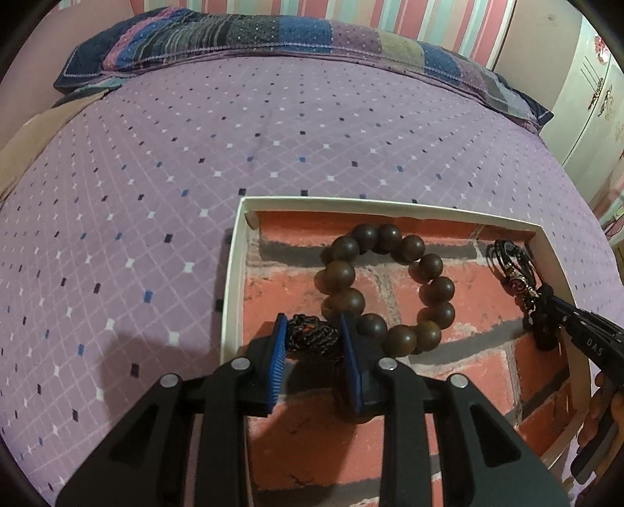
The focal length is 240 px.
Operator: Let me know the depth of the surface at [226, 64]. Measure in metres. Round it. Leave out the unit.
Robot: 0.45
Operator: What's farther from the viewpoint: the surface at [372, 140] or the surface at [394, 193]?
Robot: surface at [372, 140]
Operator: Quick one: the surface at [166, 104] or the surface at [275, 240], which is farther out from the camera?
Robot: surface at [166, 104]
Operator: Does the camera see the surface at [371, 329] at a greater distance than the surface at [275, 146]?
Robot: no
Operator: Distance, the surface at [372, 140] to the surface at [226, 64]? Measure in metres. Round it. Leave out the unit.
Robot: 0.50
